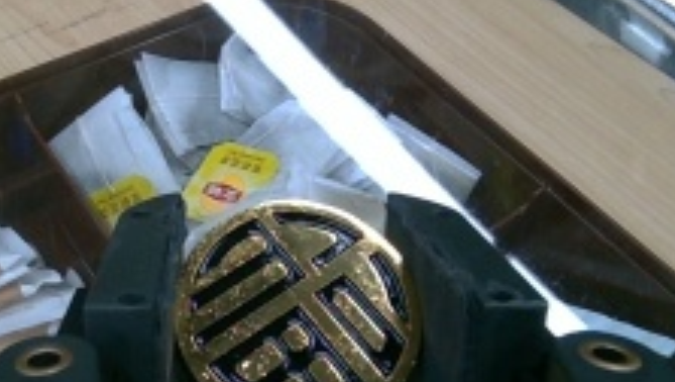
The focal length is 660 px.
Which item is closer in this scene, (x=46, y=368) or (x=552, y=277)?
(x=46, y=368)

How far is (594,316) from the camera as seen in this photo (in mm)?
221

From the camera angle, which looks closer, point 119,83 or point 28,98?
point 28,98

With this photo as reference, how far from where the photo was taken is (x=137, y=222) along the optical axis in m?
0.09

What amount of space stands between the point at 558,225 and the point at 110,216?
145 millimetres

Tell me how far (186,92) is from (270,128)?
34mm

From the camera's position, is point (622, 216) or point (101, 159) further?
point (622, 216)

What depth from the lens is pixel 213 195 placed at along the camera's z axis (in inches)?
8.39

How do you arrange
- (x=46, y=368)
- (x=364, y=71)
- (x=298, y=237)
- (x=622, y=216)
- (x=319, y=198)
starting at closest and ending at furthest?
(x=46, y=368) → (x=298, y=237) → (x=319, y=198) → (x=364, y=71) → (x=622, y=216)

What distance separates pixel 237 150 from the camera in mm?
223

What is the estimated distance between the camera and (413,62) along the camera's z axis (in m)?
0.24

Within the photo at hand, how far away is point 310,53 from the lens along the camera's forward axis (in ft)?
0.87

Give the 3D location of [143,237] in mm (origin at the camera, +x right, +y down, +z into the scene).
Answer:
(-26, 6, 86)

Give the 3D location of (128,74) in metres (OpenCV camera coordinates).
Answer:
(-0.075, -0.042, 0.229)

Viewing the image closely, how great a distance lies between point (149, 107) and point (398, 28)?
166 mm

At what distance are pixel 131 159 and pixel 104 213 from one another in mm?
20

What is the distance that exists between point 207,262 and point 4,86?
149 millimetres

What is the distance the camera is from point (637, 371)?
7.0 centimetres

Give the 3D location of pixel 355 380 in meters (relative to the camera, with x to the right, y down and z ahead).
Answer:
(0.002, 0.024, 0.085)

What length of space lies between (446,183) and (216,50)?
0.10m

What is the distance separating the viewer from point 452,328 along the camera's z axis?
0.08 m

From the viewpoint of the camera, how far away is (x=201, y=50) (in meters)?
0.25

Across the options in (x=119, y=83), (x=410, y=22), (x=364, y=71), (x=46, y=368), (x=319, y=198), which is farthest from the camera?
(x=410, y=22)
